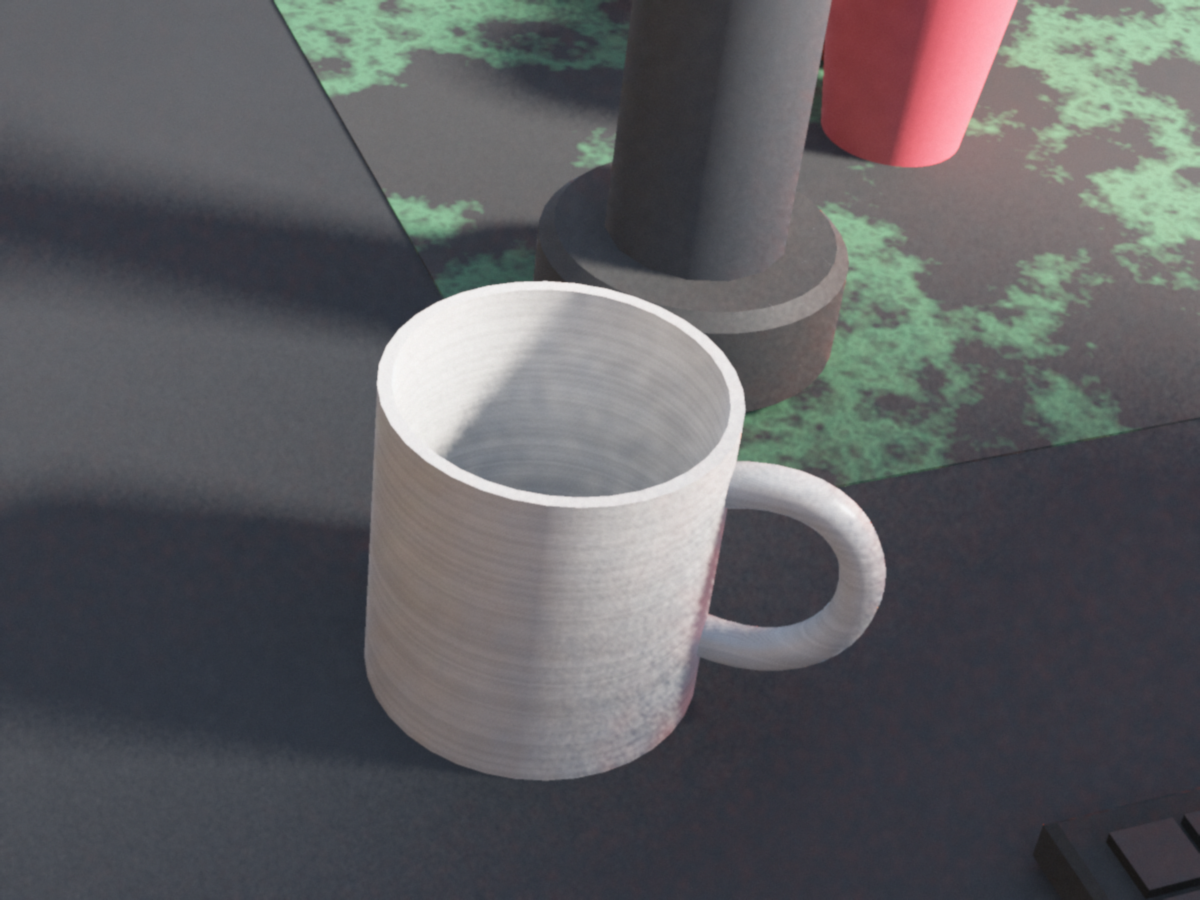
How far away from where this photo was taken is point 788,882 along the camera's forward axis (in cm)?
45.9

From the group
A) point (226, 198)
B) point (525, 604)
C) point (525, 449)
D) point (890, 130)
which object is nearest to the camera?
point (525, 604)

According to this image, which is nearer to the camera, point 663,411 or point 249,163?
point 663,411

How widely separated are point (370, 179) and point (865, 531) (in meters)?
0.26

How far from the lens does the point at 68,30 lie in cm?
71.0

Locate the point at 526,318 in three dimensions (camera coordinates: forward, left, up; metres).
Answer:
(0.486, 0.017, 0.030)

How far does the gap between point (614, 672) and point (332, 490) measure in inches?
4.59

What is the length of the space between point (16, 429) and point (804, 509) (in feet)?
0.71

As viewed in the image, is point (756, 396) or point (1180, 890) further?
point (756, 396)

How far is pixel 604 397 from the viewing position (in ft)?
1.64

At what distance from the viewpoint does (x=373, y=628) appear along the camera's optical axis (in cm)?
48.1

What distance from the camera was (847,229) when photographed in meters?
0.66

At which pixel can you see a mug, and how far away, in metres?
(571, 584), 0.438 metres

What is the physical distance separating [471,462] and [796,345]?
0.11m

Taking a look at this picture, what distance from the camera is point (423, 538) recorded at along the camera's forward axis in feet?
1.46

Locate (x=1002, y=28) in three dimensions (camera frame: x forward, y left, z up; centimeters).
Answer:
(67.2, -12.6, 13.2)

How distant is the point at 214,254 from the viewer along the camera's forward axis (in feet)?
2.03

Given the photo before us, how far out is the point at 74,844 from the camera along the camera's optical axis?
44.7cm
